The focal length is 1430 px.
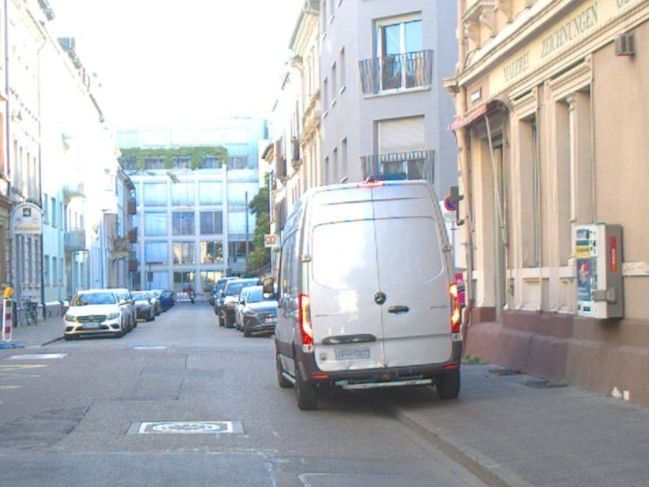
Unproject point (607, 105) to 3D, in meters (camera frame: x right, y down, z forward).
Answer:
(3.32, -1.54, 17.23)

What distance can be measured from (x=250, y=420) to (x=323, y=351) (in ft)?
4.79

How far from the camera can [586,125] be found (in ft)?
61.3

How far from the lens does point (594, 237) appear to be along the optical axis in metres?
16.7

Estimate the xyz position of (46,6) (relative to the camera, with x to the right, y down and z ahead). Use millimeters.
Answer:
(-13160, -10689, 66914)

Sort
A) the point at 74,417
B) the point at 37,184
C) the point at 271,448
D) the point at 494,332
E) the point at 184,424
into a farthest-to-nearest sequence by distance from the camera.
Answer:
the point at 37,184 → the point at 494,332 → the point at 74,417 → the point at 184,424 → the point at 271,448

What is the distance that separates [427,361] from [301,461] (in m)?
5.20

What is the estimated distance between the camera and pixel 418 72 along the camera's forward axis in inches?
1738

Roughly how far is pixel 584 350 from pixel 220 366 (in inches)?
371

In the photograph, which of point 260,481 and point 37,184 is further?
point 37,184

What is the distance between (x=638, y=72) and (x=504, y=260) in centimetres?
874

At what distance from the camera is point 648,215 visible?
15.7 metres

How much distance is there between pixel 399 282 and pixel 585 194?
3.09 m

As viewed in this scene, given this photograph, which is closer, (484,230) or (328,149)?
(484,230)

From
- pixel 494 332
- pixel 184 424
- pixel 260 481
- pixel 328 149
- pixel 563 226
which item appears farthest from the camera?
pixel 328 149

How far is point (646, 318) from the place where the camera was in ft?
51.6

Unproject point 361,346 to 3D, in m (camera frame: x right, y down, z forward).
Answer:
(0.43, 1.16, 17.01)

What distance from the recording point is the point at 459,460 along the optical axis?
12.7 metres

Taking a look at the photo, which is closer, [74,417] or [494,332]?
[74,417]

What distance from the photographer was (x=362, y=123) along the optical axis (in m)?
40.9

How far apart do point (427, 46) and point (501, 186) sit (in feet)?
50.5

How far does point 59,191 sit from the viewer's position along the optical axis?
71.4 meters

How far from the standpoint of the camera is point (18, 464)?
39.2 feet
